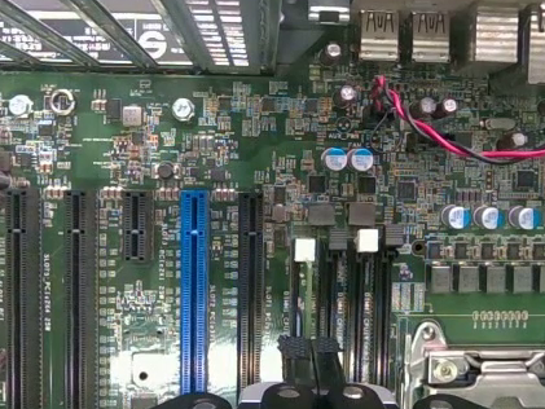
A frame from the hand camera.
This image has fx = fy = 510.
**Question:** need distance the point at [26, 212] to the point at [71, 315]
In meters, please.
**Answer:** 0.041 metres

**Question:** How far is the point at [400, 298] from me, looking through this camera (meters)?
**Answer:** 0.194 metres

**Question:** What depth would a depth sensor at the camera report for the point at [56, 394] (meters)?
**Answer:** 0.194 metres

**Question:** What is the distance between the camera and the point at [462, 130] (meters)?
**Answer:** 0.191 metres

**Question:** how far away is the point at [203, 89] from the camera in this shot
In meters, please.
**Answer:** 0.189 metres

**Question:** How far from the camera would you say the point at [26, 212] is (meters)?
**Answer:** 0.183 metres

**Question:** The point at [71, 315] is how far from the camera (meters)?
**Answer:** 0.191 metres

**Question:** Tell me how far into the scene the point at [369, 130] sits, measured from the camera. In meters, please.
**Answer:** 0.190 metres

